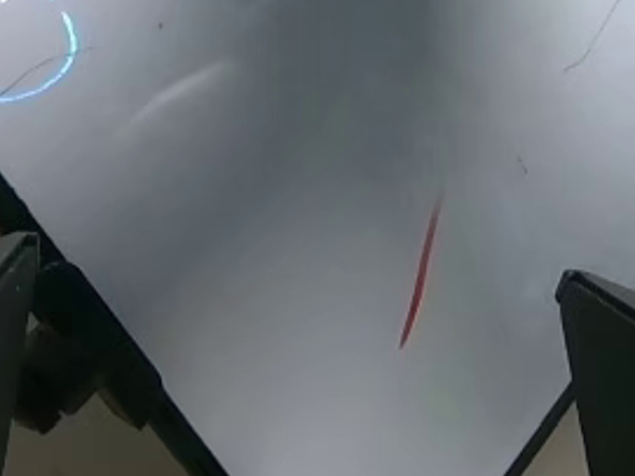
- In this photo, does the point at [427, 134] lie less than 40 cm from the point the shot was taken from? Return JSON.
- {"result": true}
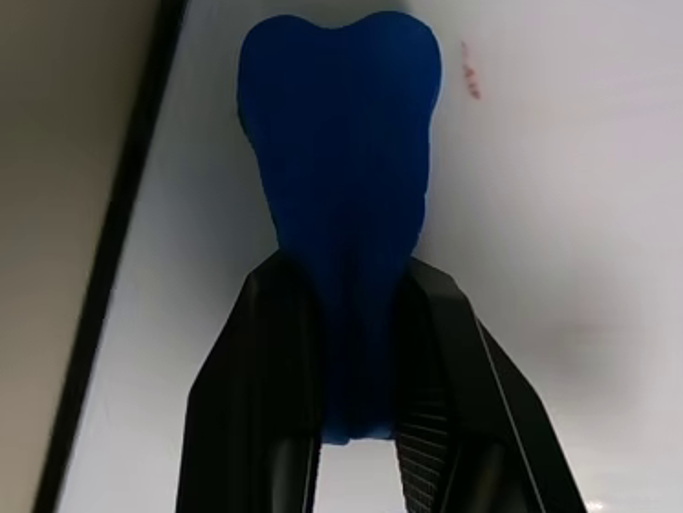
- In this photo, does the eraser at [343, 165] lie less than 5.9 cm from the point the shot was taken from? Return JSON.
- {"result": false}
